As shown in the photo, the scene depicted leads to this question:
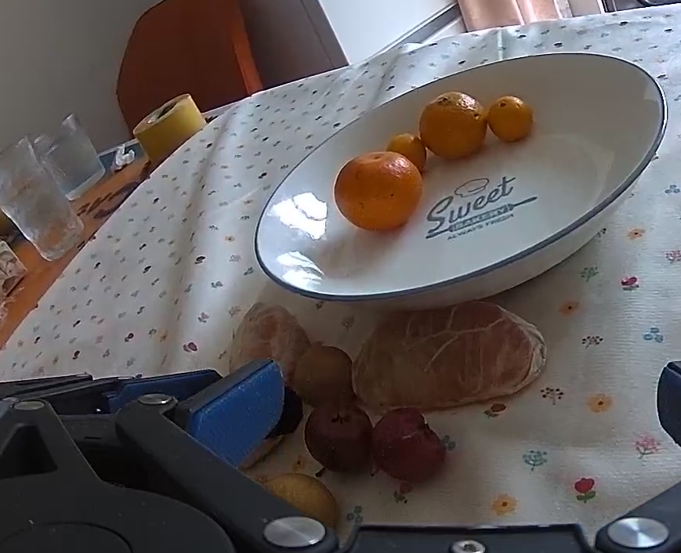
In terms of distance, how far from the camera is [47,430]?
0.08 m

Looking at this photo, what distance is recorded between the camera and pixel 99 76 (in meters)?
1.32

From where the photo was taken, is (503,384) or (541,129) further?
(541,129)

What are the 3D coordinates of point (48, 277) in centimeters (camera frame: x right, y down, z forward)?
(-31.0, 0.8, 56.1)

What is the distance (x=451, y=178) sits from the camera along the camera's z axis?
0.31 metres

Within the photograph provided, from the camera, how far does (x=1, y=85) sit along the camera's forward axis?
3.867ft

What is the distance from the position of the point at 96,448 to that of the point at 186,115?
59.0cm

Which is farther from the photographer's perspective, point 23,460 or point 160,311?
point 160,311

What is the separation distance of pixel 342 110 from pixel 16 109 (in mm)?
1104

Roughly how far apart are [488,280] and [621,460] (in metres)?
0.07

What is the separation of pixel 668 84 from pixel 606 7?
1.42 metres

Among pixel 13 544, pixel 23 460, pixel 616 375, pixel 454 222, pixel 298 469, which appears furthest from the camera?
pixel 454 222

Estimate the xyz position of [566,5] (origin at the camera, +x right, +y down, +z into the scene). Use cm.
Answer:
(57.3, -71.3, 133.3)

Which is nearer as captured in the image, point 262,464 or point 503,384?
point 503,384

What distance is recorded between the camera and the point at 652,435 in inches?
6.26

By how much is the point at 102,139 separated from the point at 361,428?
1.38 meters

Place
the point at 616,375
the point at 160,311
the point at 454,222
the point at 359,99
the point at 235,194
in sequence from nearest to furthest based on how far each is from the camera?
the point at 616,375, the point at 454,222, the point at 160,311, the point at 235,194, the point at 359,99

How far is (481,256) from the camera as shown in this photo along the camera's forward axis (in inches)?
9.85

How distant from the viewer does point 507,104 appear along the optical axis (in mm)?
301

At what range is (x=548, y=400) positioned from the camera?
0.19 m

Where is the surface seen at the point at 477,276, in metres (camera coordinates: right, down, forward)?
(0.045, 0.000, 0.188)

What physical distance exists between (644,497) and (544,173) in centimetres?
17.5

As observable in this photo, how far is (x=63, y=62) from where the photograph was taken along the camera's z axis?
4.121 ft
